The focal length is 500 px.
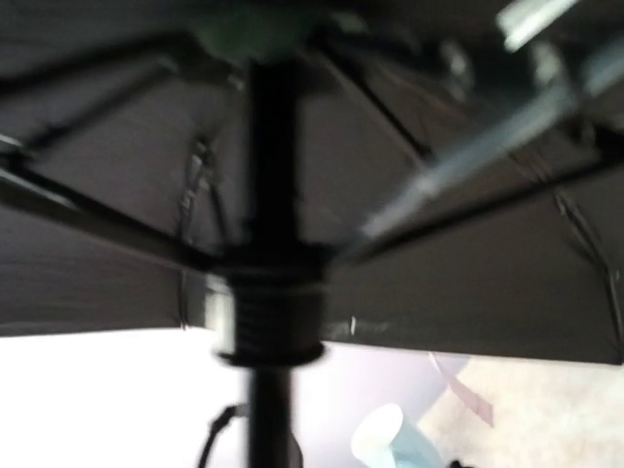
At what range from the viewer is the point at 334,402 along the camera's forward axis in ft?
2.543

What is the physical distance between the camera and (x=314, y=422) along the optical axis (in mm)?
761

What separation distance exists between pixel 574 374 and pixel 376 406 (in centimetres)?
33.3

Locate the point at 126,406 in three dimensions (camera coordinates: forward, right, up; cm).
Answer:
(67.2, -26.1, -24.8)

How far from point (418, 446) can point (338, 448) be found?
0.221m

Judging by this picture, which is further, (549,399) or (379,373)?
(379,373)

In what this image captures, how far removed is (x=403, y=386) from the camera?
816 mm

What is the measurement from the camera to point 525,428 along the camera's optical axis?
0.569 meters

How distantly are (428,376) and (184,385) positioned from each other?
413 mm

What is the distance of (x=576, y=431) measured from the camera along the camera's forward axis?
50.1 cm

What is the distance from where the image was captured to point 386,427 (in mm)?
632

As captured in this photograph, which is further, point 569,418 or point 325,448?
point 325,448

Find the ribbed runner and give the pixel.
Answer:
[268,312]

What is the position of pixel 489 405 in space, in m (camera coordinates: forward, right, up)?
(0.657, 0.258, -0.241)

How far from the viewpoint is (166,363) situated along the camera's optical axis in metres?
0.701

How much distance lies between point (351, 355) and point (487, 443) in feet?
0.872

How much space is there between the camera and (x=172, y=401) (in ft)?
2.279
